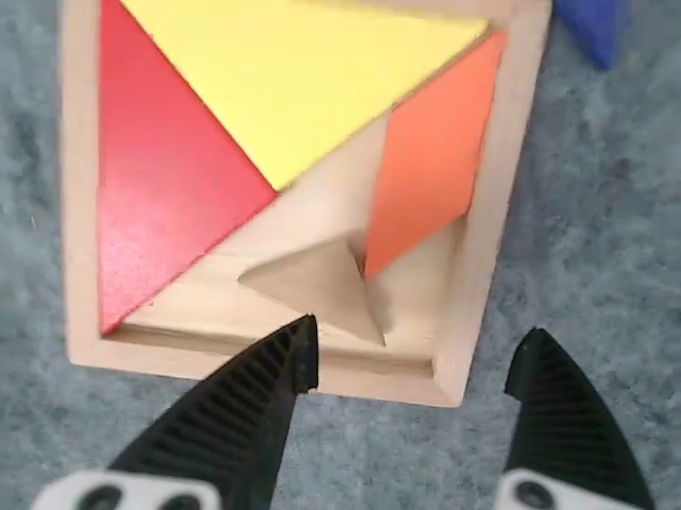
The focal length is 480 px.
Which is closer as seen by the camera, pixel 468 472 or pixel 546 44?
pixel 546 44

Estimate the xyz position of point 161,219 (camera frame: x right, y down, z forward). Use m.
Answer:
(-0.050, -0.009, 0.139)

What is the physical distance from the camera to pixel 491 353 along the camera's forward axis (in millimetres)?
156

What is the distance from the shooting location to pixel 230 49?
12.7 cm

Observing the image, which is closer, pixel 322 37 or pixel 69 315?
pixel 322 37

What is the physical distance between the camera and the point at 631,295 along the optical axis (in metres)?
0.150

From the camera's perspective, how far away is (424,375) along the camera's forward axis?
15.3 cm

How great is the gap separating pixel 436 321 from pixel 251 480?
0.287ft

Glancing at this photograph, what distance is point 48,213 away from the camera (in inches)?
5.82

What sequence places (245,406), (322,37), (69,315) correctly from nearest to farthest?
(245,406), (322,37), (69,315)

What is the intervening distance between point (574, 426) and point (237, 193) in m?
0.098

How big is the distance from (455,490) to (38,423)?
0.145 meters

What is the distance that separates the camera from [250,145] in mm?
133

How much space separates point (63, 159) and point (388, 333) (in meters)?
0.112

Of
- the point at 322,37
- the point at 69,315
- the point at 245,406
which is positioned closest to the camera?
the point at 245,406

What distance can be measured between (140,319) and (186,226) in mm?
38

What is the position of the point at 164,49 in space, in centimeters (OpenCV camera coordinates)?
(-4.5, -5.2, 12.7)

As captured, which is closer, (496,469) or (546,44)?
(546,44)

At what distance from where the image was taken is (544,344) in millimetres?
111

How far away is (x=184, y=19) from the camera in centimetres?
12.5

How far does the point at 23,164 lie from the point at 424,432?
0.152 m

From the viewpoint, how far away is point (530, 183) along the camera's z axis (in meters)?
0.142

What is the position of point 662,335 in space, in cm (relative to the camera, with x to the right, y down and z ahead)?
(10.3, 2.7, 15.3)
